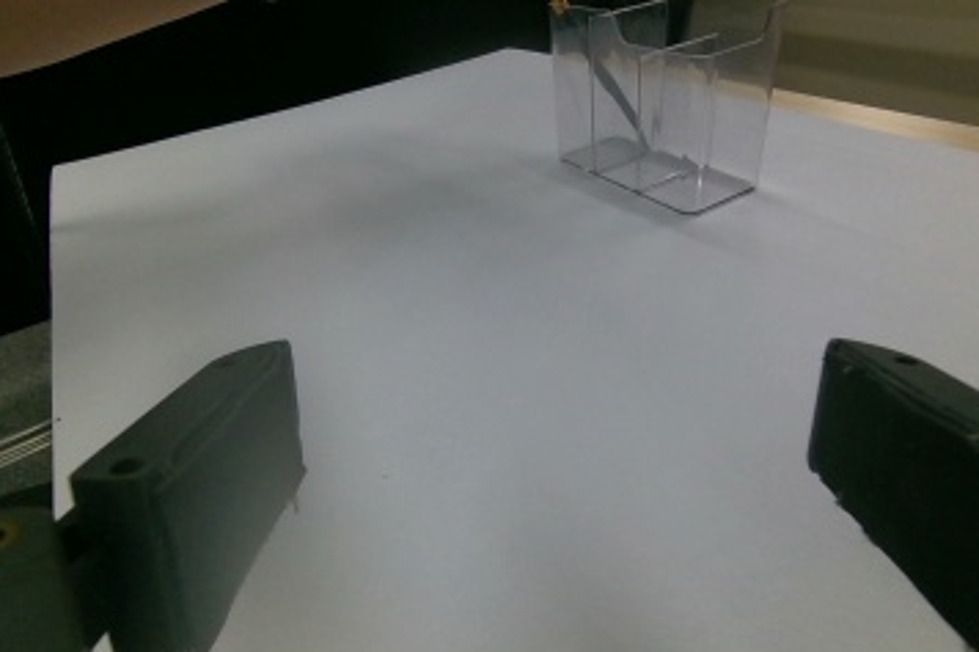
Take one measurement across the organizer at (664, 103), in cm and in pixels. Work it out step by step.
Actual size: about 13.0 cm
Edges: (557, 104), (768, 109)
Size in pixels = sqrt((768 - 557)^2 + (109 - 104)^2) = 211 px
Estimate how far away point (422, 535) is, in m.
0.19
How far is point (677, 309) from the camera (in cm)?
26.6
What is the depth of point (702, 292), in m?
0.27
